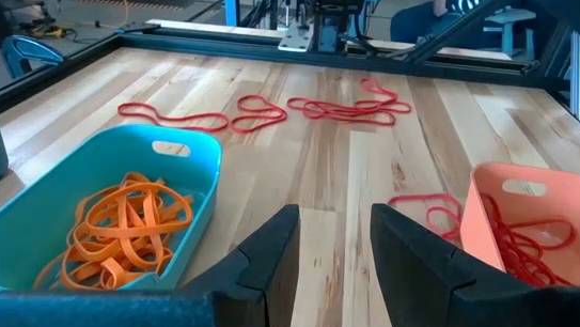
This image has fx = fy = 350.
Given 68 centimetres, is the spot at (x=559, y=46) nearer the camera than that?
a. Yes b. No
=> a. Yes
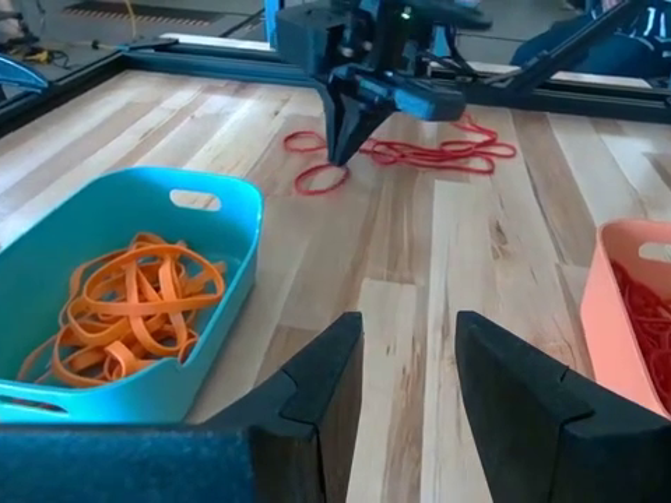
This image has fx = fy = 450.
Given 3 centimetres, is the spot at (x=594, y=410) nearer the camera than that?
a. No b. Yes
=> a. No
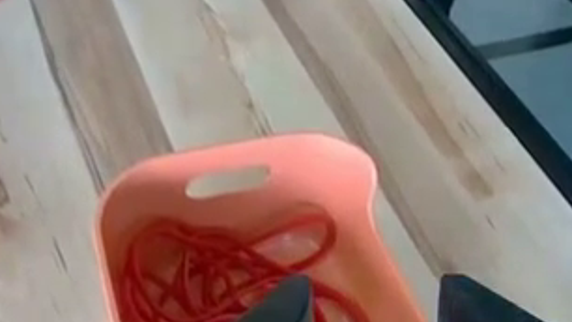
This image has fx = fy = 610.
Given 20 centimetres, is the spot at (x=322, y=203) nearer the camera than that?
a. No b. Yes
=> a. No
